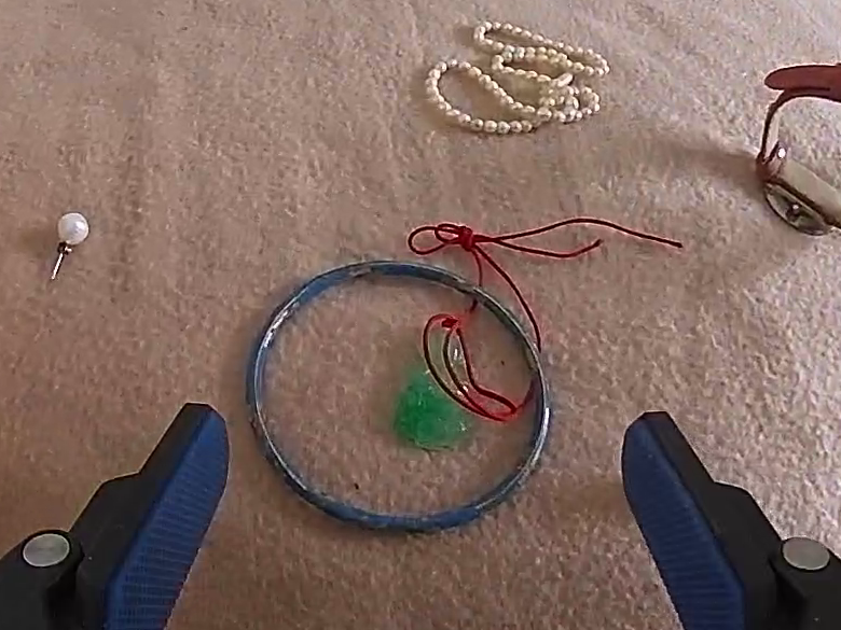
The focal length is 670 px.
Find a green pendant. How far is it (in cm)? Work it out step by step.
Location: (430, 423)
Edge pixels: (402, 391), (454, 447)
Apparent size = sqrt((454 - 402)^2 + (447 - 391)^2) = 76 px
Actual size ≈ 1.8 cm
Depth = focal length * actual size / apparent size = 670 * 1.8 / 76 = 15.9 cm
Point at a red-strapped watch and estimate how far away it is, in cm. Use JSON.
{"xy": [802, 200], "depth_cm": 20.9}
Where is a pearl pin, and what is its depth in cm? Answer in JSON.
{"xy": [71, 229], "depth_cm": 16.5}
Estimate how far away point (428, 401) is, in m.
0.152
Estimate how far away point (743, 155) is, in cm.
22.3
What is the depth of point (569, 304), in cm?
17.4
